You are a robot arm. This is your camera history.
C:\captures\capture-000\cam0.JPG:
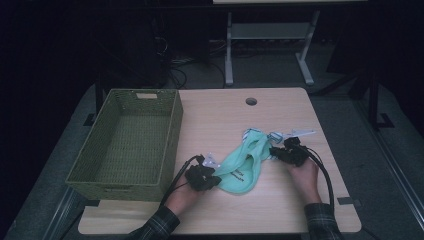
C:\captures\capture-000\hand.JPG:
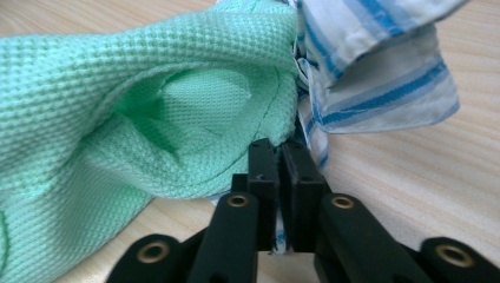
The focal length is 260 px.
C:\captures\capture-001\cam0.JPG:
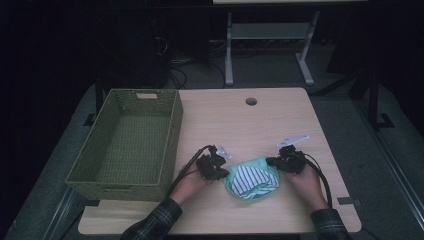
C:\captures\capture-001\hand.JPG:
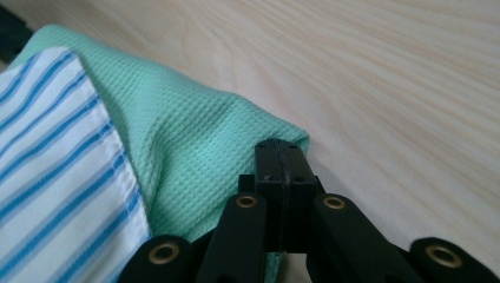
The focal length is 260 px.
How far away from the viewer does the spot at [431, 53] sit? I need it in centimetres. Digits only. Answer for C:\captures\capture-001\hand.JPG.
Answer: 13.4
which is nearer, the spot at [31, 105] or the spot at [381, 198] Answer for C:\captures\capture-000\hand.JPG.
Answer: spot at [31, 105]
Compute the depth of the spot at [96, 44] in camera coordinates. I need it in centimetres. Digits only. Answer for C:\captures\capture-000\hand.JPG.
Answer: 6.8
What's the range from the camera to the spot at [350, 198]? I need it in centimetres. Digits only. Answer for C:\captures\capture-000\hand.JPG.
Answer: 6.9
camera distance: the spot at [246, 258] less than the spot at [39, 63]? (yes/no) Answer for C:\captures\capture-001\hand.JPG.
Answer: yes
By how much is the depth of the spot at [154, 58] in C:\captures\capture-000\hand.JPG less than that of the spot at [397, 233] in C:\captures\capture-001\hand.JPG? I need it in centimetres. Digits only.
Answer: 3.0
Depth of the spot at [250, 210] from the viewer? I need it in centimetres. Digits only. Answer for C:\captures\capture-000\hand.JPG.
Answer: 6.3
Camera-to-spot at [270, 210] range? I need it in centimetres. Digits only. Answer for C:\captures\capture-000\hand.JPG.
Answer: 7.1
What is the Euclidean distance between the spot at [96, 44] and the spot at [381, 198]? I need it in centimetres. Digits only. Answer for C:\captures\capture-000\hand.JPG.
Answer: 11.4
